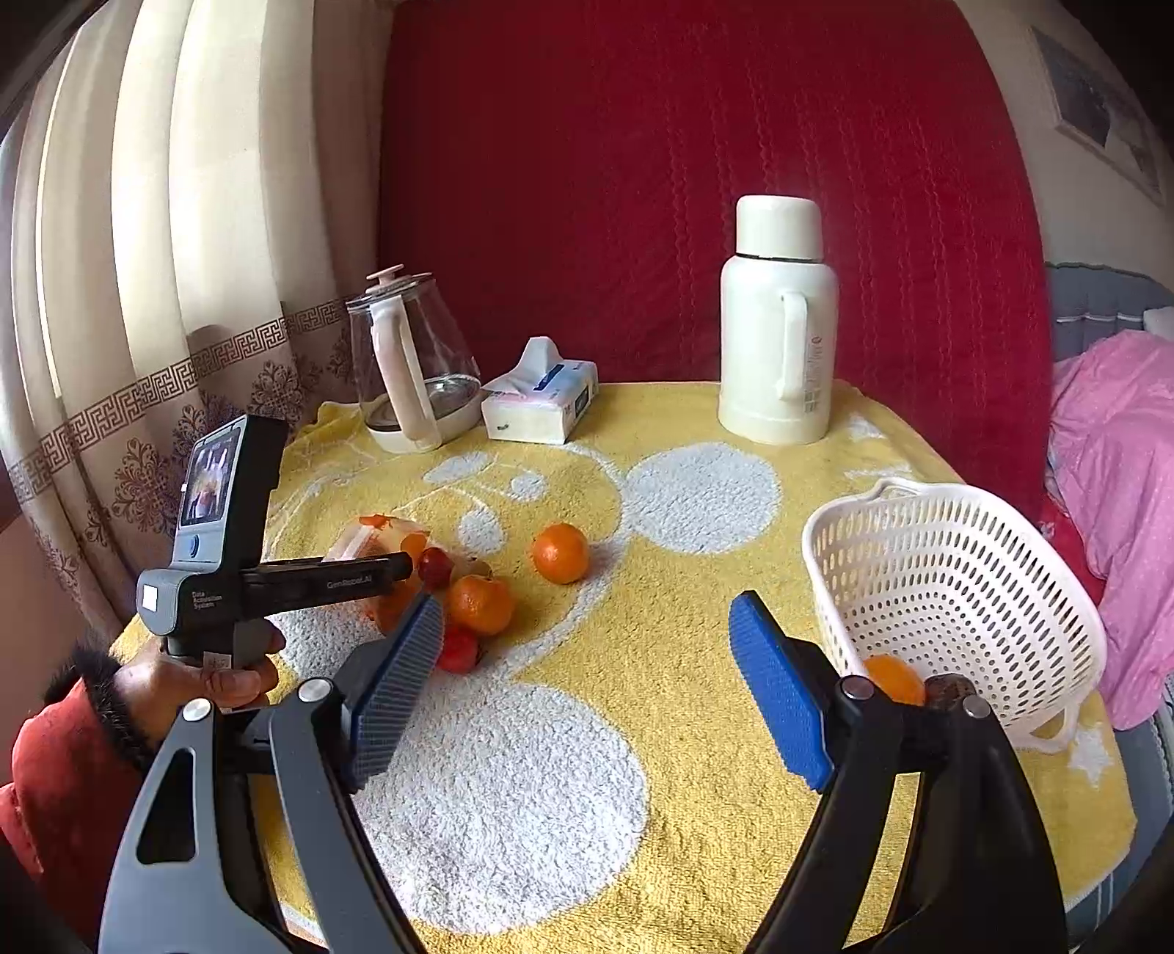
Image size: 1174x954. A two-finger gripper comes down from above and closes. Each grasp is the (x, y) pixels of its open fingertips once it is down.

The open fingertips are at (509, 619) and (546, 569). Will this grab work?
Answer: No

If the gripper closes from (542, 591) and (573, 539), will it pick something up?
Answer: Yes

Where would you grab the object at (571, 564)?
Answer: [[536, 603], [608, 540]]

